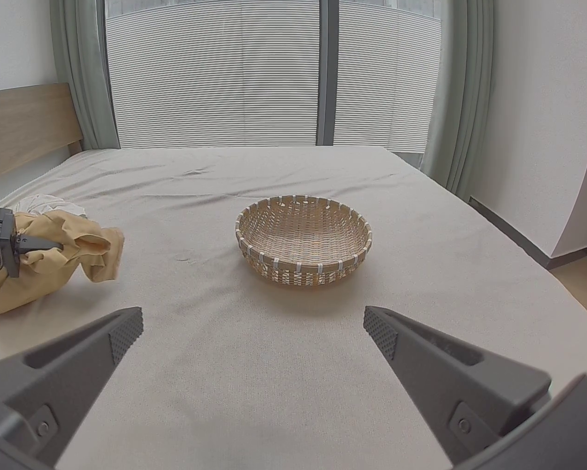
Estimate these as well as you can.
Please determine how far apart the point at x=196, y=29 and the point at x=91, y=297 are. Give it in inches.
approx 57.7in
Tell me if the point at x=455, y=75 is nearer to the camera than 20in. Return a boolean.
False
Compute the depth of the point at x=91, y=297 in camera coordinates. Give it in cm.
Estimated at 36.8cm.
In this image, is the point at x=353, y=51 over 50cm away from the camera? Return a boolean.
True
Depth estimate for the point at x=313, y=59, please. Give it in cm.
It's 120.1cm away.
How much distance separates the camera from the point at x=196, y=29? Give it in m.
About 0.991m from the camera.
